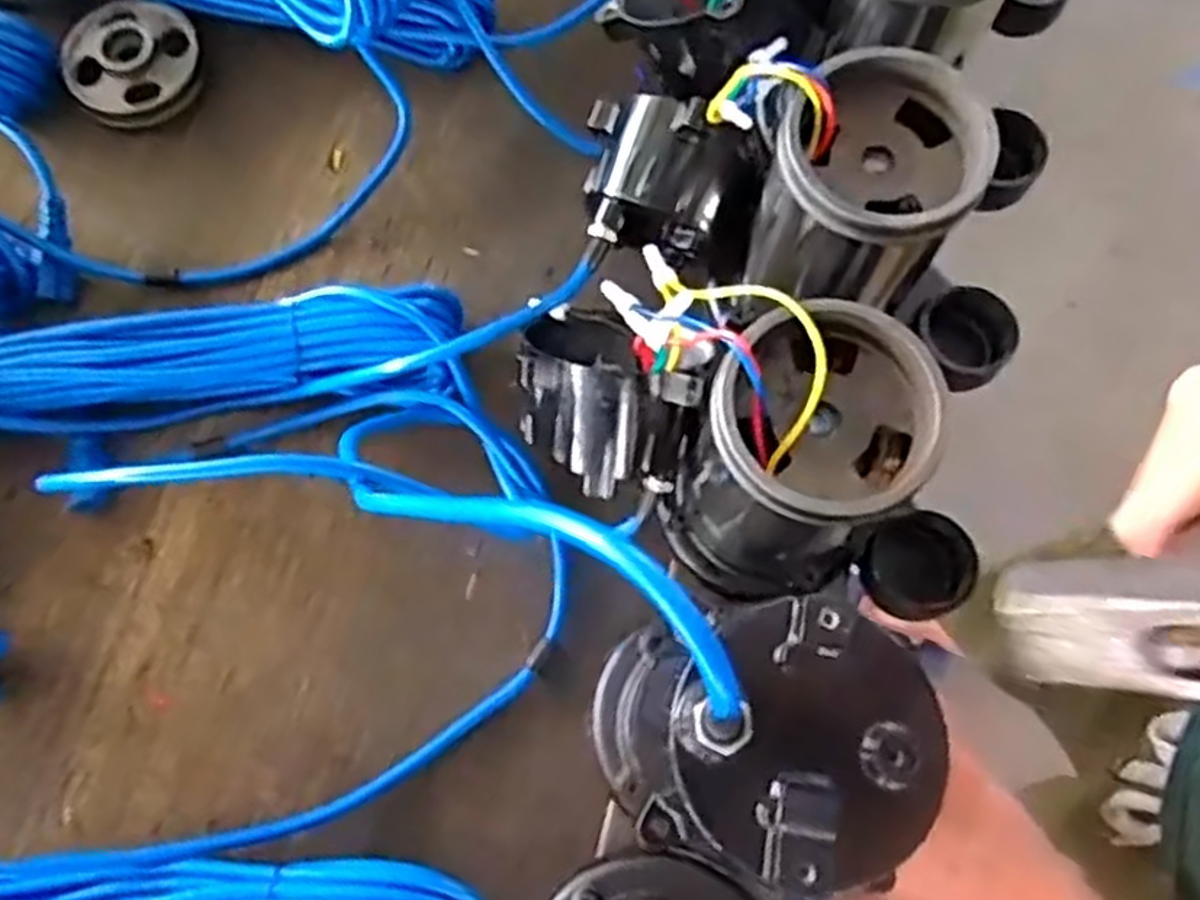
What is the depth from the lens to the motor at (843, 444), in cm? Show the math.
Edge pixels: (809, 299), (809, 591)
Physical span across the view ≈ 13.6 cm
Span in the image = 591 - 299 = 292 px
Focal length ≈ 960 px
Distance = focal length · physical span / span in the image = 960 · 13.6 / 292 = 44.7 cm
